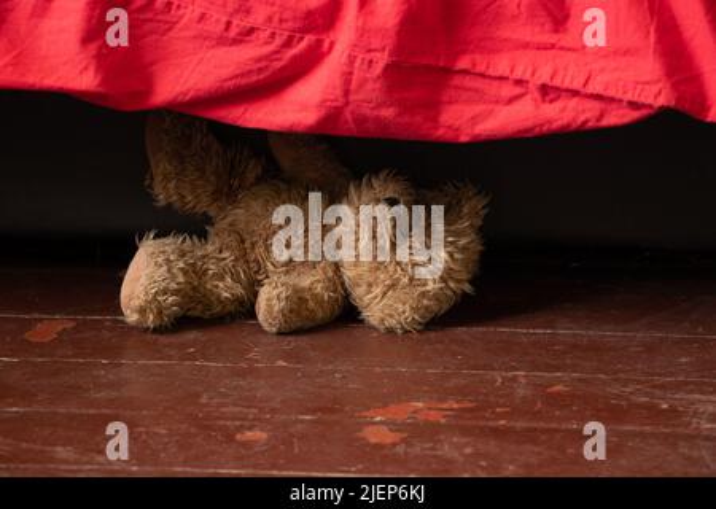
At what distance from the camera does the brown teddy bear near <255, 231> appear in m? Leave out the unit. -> 1.38
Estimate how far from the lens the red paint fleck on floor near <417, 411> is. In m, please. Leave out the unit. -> 1.20
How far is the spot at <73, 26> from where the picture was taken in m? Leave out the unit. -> 1.24
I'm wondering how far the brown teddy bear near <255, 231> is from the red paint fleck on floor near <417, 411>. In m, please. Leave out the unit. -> 0.26
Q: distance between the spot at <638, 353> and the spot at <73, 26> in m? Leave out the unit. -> 0.50
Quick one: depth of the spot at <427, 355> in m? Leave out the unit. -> 1.29
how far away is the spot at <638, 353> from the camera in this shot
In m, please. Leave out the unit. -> 1.30
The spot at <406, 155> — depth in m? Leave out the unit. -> 1.44
